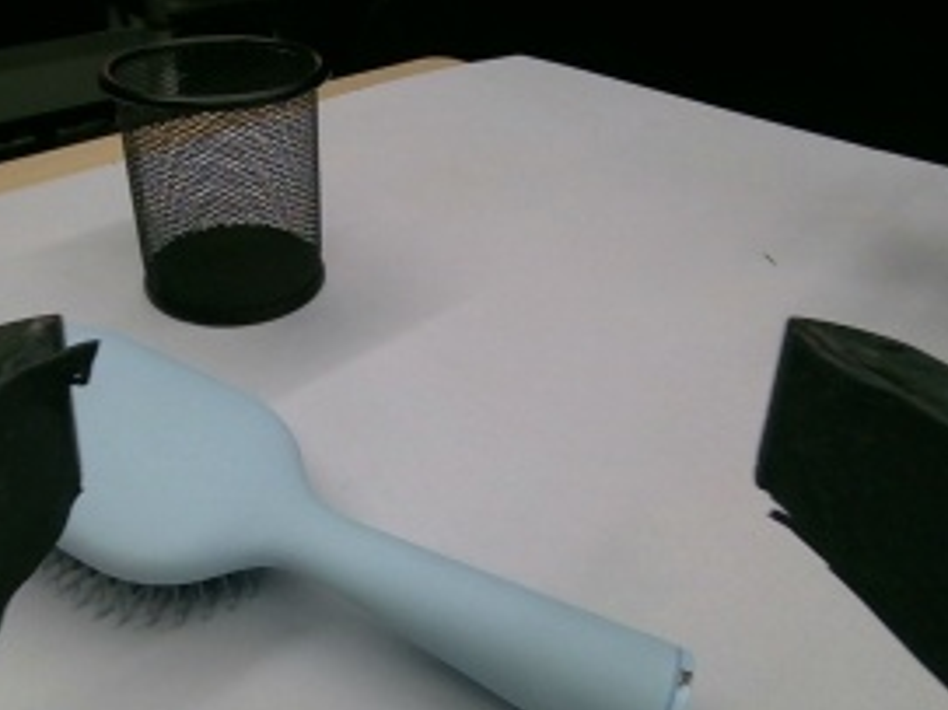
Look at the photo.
**Is the cup near x=225, y=176 narrow enough to fit between gripper fingers that open to 10 cm?
A: Yes
B: No**
A

**With respect to the picture, does the cup near x=225, y=176 head down or up to reach the brush near x=225, y=491?
A: down
B: up**
A

